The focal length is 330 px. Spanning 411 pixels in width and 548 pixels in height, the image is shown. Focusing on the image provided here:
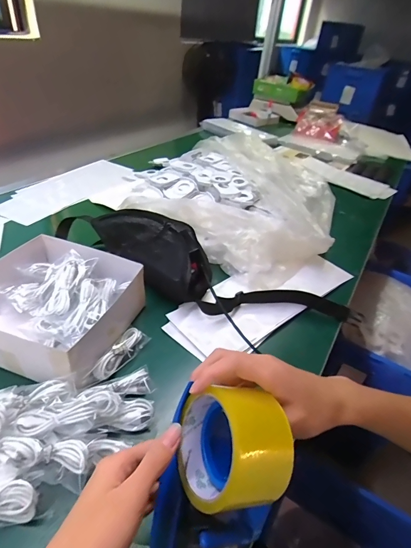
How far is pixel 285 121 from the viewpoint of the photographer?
188.3cm

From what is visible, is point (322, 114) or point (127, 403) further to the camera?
point (322, 114)

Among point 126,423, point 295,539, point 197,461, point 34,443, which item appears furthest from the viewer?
point 295,539

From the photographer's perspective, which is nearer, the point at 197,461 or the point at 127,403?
the point at 197,461

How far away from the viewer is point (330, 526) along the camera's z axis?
3.462 feet

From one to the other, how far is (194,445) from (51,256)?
0.43m

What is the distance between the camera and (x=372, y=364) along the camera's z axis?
964 millimetres

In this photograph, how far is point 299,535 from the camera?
1.05 m

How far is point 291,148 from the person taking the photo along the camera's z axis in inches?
60.30

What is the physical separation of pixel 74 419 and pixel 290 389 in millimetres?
242

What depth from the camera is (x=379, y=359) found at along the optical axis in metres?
0.95

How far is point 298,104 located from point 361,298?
1.76 meters

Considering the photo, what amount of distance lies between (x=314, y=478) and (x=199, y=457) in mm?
1019

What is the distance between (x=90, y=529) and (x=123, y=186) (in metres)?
0.86

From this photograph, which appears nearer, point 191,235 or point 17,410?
point 17,410

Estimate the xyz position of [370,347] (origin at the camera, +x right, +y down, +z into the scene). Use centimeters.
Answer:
(48.8, 21.8, 97.5)

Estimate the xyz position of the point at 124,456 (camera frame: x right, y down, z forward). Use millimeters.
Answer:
(-67, 151, 274)

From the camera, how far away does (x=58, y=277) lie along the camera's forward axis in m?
0.53

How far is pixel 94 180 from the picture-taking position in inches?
39.23

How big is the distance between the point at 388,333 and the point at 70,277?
0.94 metres

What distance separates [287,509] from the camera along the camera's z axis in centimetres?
108.3

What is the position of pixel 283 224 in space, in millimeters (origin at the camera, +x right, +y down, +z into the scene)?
(193, -124, 822)

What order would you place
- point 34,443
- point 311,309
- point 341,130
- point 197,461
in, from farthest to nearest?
point 341,130, point 311,309, point 34,443, point 197,461
